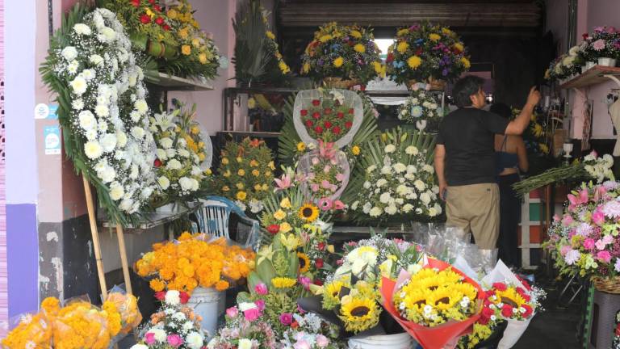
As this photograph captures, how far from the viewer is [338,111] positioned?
5.16 metres

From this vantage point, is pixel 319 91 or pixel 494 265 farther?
pixel 319 91

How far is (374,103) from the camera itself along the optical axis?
237 inches

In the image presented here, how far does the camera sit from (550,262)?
610cm

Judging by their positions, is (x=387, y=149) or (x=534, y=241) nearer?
(x=387, y=149)

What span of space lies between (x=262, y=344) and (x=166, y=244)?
51.0 inches

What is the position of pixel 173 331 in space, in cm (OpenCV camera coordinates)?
(-48, 55, 229)

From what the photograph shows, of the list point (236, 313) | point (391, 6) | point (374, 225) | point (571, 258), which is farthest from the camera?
point (391, 6)

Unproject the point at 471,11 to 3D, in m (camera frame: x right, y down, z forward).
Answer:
(2.15, -2.16, 8.70)

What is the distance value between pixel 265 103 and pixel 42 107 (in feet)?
13.3

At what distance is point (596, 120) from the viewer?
5.70m

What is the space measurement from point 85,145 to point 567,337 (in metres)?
3.41

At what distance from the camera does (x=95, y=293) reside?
323cm

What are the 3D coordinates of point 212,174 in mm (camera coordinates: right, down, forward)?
(-796, 3, 5367)

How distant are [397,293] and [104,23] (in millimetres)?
1859

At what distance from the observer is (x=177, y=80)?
3.78 metres

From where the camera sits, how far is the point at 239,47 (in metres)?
6.57

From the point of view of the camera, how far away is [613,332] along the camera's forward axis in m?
3.49

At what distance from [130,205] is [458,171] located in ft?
7.49

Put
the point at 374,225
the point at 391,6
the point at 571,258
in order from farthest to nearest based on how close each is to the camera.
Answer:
the point at 391,6 → the point at 374,225 → the point at 571,258

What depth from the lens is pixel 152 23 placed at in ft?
11.1

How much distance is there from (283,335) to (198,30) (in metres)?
2.40
